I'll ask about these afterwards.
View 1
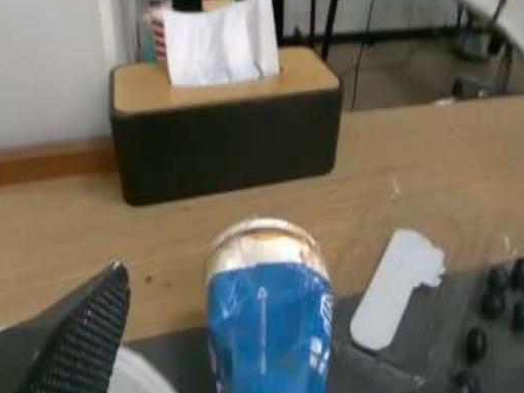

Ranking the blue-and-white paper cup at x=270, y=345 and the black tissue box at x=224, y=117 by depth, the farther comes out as the black tissue box.
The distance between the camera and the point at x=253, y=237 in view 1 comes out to 0.323 m.
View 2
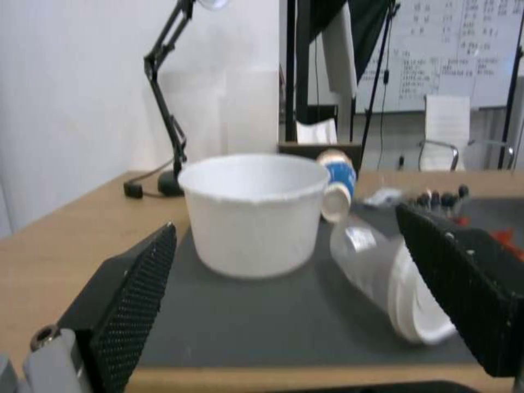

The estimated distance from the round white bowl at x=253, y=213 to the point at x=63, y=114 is 0.795 m.
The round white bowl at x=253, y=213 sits 0.298 m from the camera.
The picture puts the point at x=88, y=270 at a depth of 0.365 m.
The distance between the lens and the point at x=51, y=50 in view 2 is 0.755 m.
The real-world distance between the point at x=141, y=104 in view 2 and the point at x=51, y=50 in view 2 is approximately 0.272 m.
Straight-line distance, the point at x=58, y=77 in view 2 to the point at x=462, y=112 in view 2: 2.636 m.
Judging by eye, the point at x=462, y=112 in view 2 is 2.141 m from the camera.
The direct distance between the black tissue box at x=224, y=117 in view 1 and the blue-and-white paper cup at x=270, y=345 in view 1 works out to 0.218 m.
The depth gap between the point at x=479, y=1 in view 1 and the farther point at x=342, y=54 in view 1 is 0.714 m.
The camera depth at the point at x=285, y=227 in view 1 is 0.331 m.
